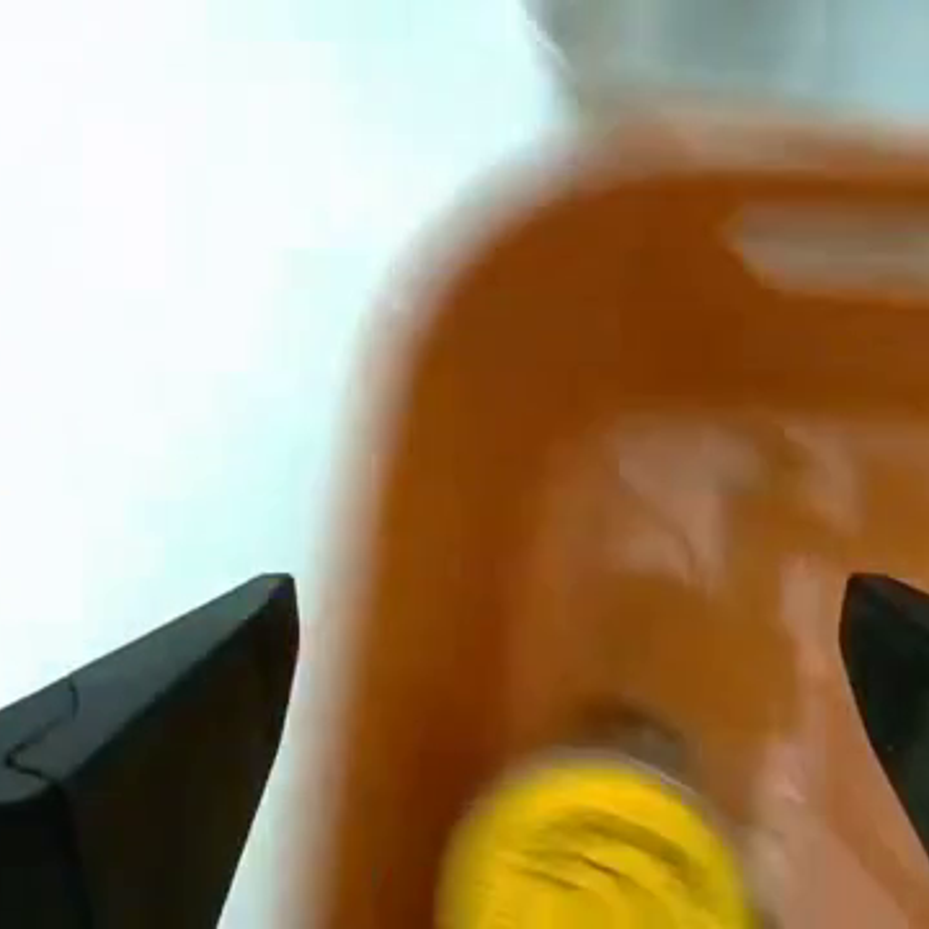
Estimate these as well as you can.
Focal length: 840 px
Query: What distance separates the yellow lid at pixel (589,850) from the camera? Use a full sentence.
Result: From the viewpoint of this photo, the yellow lid at pixel (589,850) is 14.2cm away.
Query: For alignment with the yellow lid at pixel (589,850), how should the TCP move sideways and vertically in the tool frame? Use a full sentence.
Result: Getting the TCP in line with the yellow lid at pixel (589,850) takes 0.5cm to the right and 5.3cm down.
